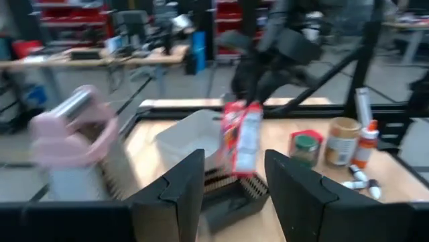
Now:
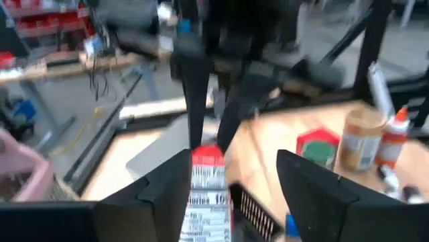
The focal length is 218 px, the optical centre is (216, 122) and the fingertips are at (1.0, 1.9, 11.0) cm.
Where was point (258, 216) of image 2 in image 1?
[254, 184]
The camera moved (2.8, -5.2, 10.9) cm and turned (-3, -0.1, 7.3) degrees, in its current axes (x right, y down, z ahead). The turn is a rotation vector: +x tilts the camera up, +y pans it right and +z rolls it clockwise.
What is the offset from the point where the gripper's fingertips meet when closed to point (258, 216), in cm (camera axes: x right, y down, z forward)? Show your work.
Match in image 1: (254, 184)
Lens distortion: small
With the camera's turn undone = (254, 184) rotated by (3, 0.1, -7.3) degrees = (261, 167)
Disparity in y = 167 − 216 = -49 px
Pixels from centre = 167 − 122 = 45 px
Depth = (focal length × move down − pixels from centre × move ahead) ÷ disparity = (218 × (-5.2) − 45 × 10.9) ÷ (-49) = (-1133.6 − 490.5) ÷ (-49) = -1624.1 ÷ (-49) = 33.1 cm
Right of the camera = (x − centre x) × depth ÷ focal length = (258 − 216) × 33.1 ÷ 218 = 6.4 cm
Down from the camera = (y − centre y) × depth ÷ focal length = (216 − 122) × 33.1 ÷ 218 = 14.3 cm
From the fingertips = (right, down, depth) − fingertips = (6.4, 14.3, 33.1) − (1.0, 1.9, 11.0) = (5.4, 12.4, 22.1) cm
Between the fingers? no
